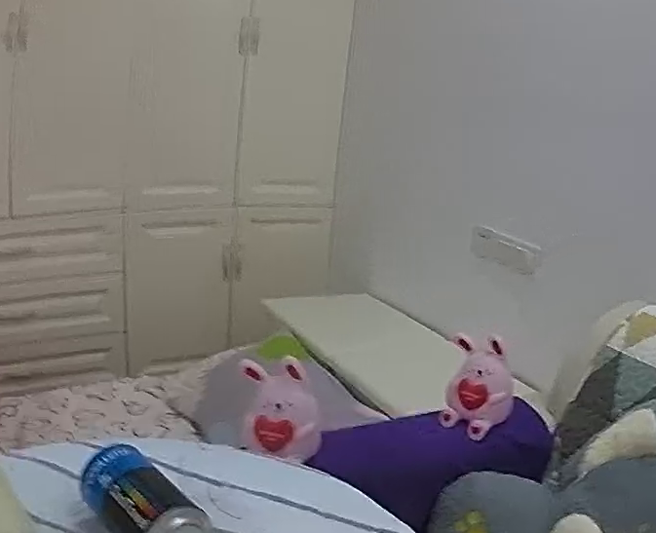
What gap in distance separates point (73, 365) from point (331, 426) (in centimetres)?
119.9

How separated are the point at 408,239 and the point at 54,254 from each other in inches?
45.48

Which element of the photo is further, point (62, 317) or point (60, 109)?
point (62, 317)

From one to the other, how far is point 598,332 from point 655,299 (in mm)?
184

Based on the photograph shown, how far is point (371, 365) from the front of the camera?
1448 millimetres

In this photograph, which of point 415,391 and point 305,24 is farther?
point 305,24

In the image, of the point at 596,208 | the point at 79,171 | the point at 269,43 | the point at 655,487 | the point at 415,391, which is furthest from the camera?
the point at 269,43

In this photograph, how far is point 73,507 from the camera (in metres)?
0.45

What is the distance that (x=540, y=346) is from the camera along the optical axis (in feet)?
4.47

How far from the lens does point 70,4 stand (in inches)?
66.81

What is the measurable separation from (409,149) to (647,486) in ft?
4.39

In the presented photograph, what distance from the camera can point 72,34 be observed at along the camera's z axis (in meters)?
1.73

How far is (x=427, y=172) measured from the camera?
1760 millimetres

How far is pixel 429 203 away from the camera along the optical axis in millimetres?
1760

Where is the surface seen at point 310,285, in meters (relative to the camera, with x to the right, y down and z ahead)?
(-0.068, 0.075, 2.333)

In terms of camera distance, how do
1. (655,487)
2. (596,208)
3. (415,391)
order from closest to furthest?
(655,487) < (596,208) < (415,391)

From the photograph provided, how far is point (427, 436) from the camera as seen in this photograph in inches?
35.39

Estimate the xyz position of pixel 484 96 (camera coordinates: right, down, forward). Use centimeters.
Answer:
(40.3, -46.7, 153.2)

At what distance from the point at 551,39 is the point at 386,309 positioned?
99.1 cm

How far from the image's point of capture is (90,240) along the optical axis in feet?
6.31

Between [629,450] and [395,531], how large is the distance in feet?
1.59

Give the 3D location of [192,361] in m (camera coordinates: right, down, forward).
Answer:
(-0.504, 0.337, 2.179)

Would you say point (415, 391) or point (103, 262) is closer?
point (415, 391)
